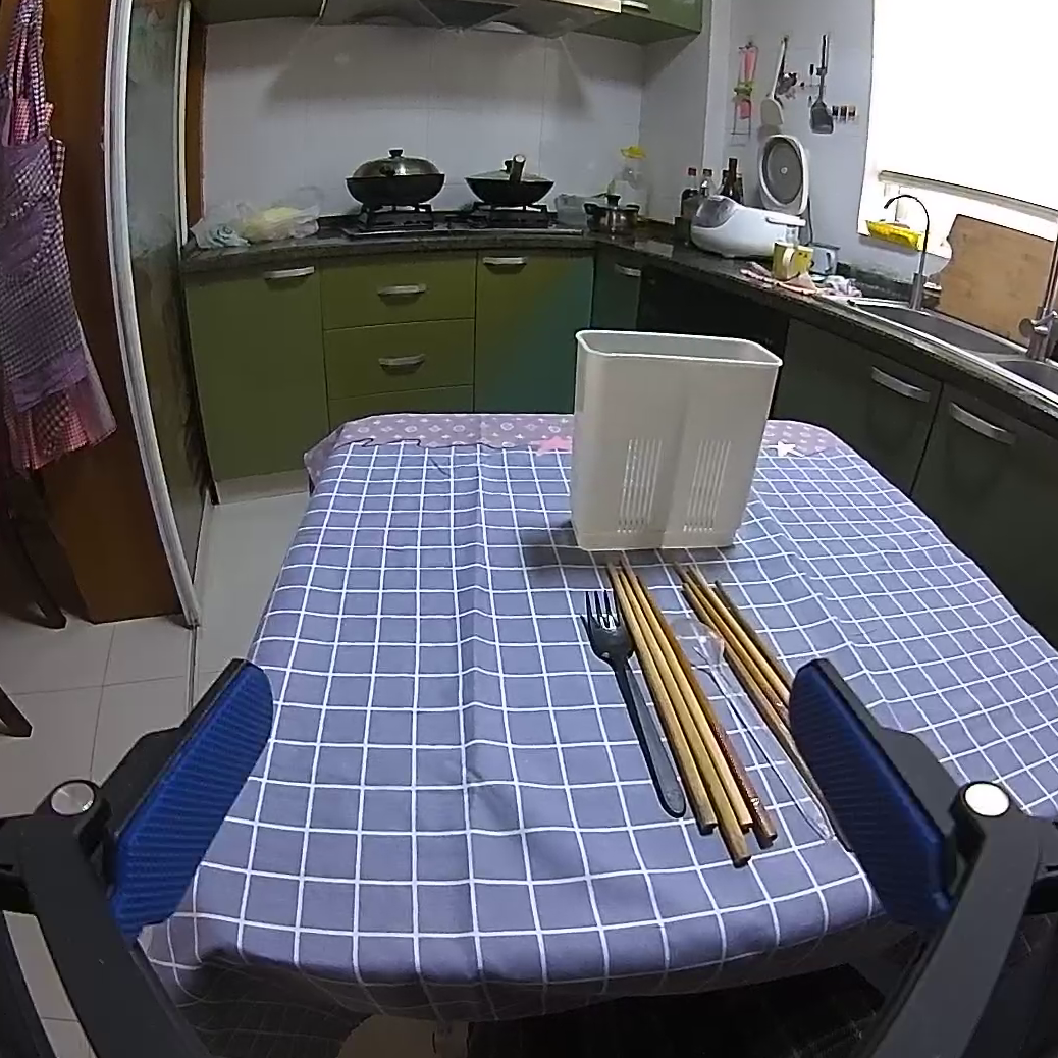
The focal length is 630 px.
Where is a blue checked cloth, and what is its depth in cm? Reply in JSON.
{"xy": [445, 835], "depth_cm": 26.4}
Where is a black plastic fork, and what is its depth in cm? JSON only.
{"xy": [611, 637], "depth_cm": 39.2}
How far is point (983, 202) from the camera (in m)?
1.163
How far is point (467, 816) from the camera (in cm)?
27.4
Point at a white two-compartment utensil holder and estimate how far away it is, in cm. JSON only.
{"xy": [667, 412], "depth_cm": 42.6}
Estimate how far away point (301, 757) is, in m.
0.297
